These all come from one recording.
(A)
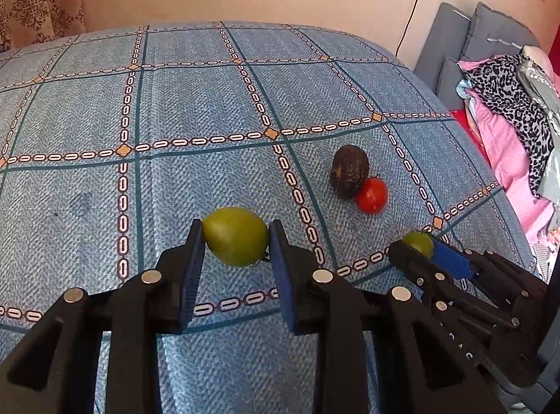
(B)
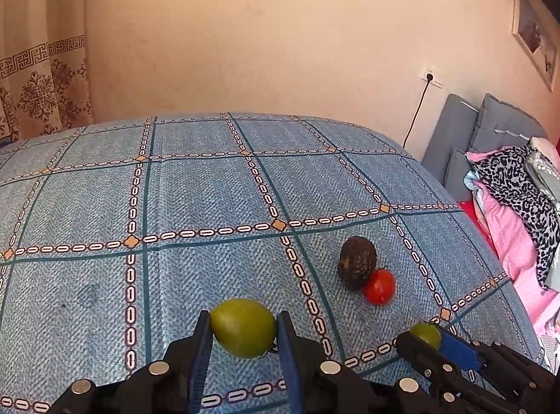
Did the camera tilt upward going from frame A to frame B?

yes

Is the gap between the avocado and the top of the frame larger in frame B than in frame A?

yes

